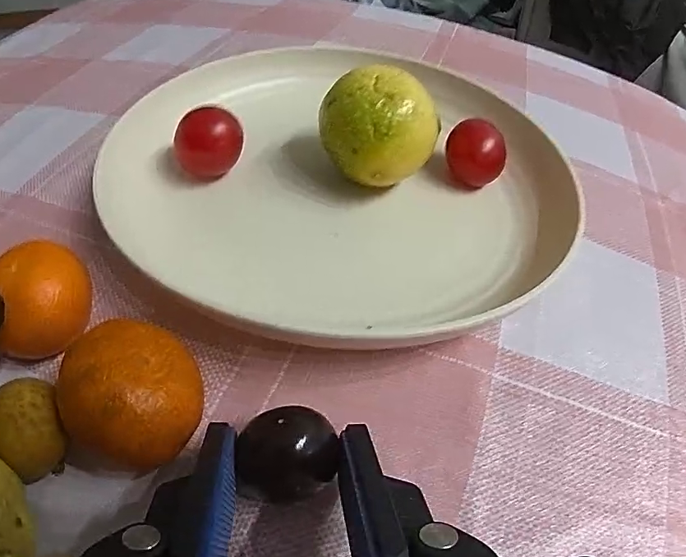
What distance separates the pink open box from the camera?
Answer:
no pink open box visible
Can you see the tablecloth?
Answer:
yes
